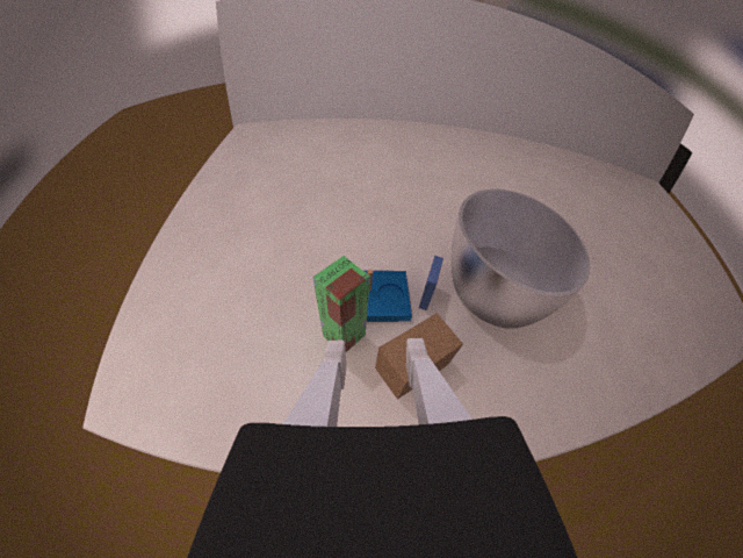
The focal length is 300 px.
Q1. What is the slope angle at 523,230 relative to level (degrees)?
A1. 79

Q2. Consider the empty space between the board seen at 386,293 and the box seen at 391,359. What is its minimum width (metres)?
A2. 0.025

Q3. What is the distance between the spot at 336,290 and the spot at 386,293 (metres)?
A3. 0.122

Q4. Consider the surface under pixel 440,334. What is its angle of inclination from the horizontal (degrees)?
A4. 0

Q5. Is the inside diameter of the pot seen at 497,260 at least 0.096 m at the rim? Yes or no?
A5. yes

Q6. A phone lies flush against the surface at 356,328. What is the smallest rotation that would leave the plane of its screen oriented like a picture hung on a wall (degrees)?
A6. 0

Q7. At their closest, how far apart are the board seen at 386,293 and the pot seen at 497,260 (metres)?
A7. 0.054

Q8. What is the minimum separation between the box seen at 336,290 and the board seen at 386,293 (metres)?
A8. 0.005

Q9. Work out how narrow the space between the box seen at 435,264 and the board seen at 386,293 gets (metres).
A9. 0.011

